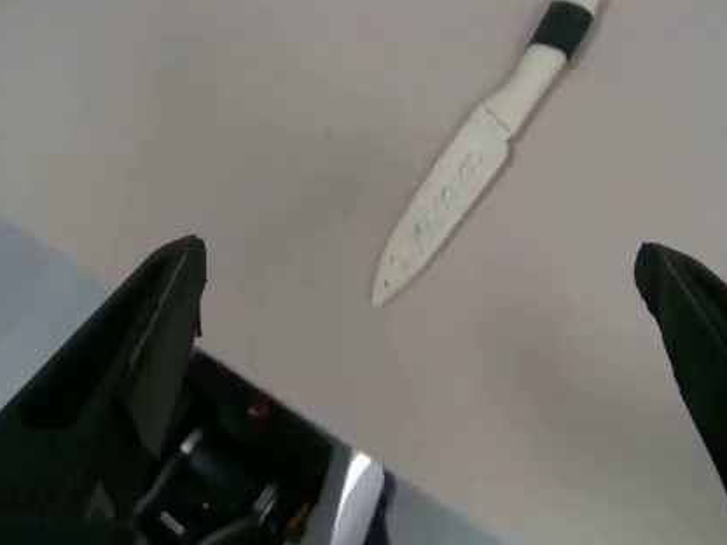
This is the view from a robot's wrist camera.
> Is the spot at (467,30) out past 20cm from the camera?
Yes
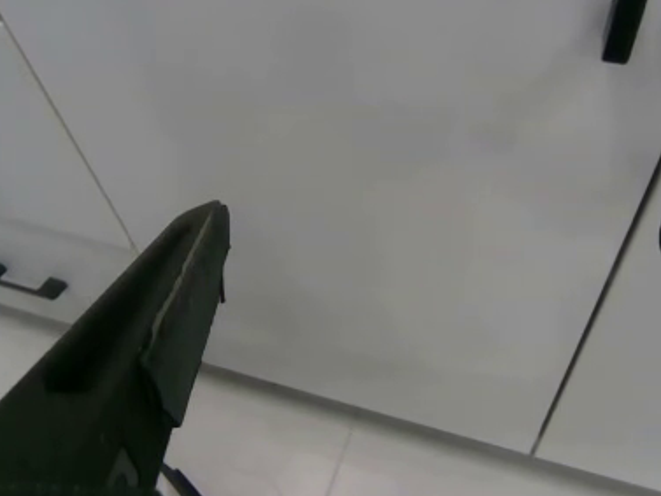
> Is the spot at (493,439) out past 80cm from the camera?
No
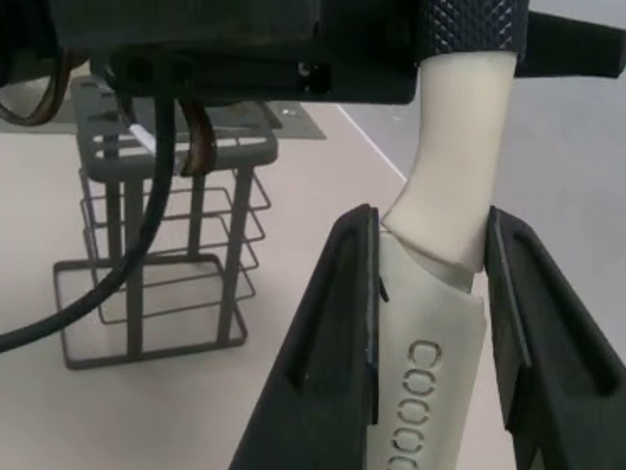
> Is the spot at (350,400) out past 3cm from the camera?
Yes
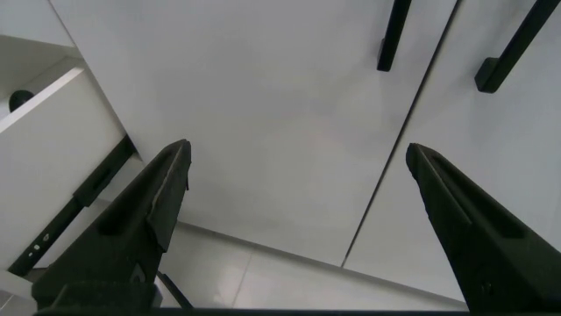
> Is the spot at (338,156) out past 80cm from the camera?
No
